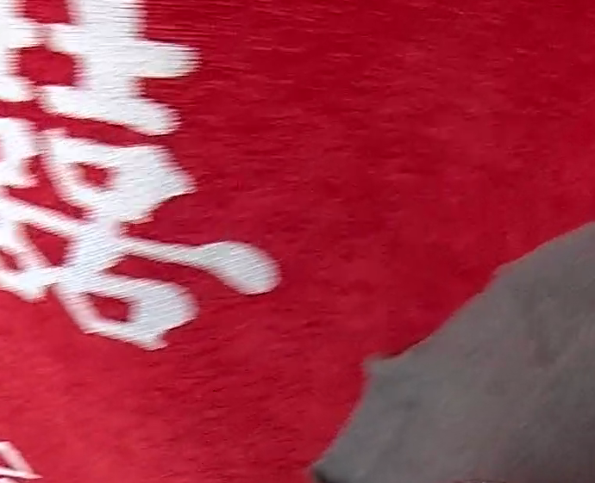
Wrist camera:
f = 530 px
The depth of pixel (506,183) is 17.7 cm.
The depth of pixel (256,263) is 22.4 cm.
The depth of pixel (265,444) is 33.0 cm.
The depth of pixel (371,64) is 16.4 cm.
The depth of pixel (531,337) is 15.5 cm.
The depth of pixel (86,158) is 20.0 cm.
